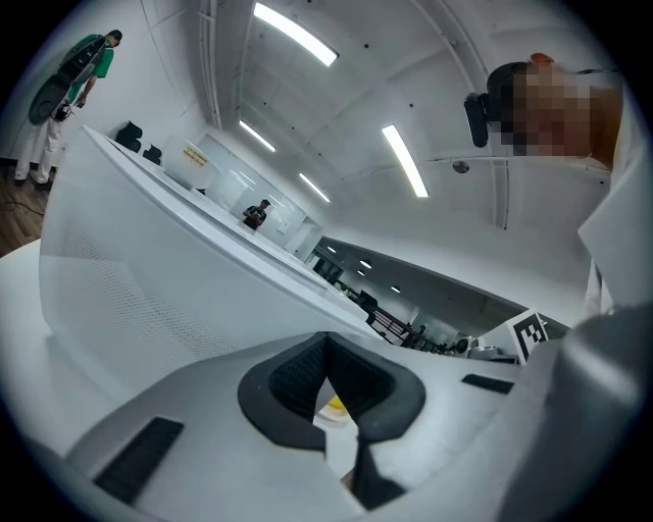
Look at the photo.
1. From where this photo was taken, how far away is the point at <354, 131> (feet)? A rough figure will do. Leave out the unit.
9
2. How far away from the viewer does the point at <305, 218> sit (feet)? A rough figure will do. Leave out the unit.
18
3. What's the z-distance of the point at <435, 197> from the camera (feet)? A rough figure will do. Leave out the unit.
9
